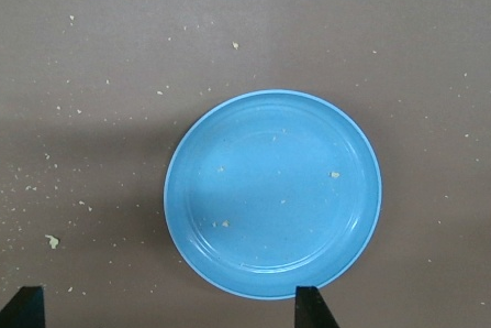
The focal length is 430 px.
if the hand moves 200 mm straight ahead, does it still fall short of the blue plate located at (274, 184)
Yes
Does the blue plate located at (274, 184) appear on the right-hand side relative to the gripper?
Yes
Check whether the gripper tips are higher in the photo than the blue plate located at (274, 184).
No
